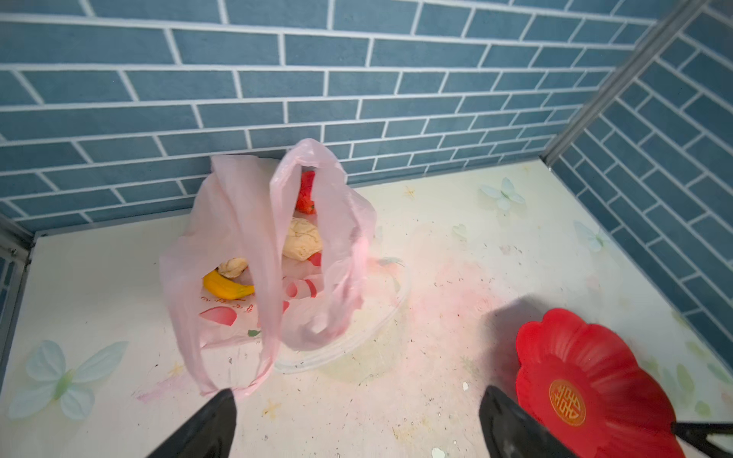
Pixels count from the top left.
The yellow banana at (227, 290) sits 0.352 metres from the gripper's fingertips.
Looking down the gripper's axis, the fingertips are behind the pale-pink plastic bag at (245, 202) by 0.237 metres.
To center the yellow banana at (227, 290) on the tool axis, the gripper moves 0.191 metres left and 0.136 metres down.
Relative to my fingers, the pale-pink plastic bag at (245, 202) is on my left.
